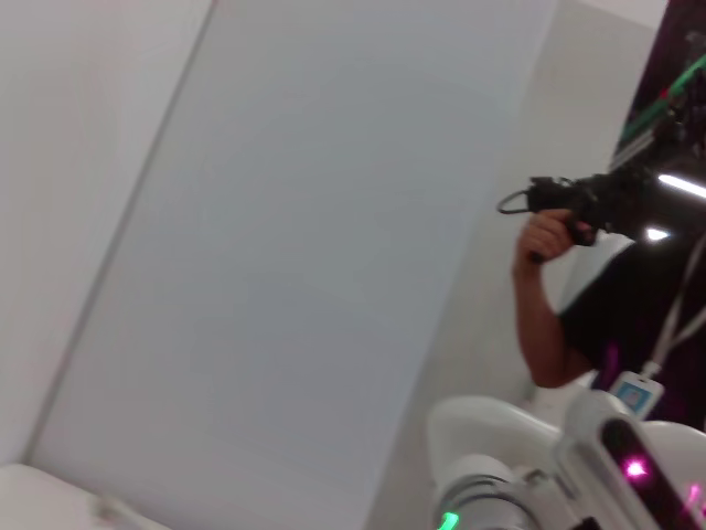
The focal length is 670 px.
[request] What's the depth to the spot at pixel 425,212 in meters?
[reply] In this image, the depth of the spot at pixel 425,212 is roughly 0.789 metres.
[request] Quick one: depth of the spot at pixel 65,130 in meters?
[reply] The scene depth at the spot at pixel 65,130 is 0.626 metres.
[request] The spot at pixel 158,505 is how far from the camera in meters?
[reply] The spot at pixel 158,505 is at a depth of 0.748 metres.
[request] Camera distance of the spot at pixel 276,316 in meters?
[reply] From the viewpoint of this photo, the spot at pixel 276,316 is 0.774 metres away.
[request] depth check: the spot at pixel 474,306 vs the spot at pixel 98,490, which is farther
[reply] From the camera's viewpoint, the farther of the spot at pixel 474,306 and the spot at pixel 98,490 is the spot at pixel 474,306.
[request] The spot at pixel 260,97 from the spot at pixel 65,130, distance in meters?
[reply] Between the spot at pixel 260,97 and the spot at pixel 65,130, the distance is 0.247 metres.
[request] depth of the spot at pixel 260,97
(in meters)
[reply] Along the camera's viewing axis, the spot at pixel 260,97 is 0.801 metres out.
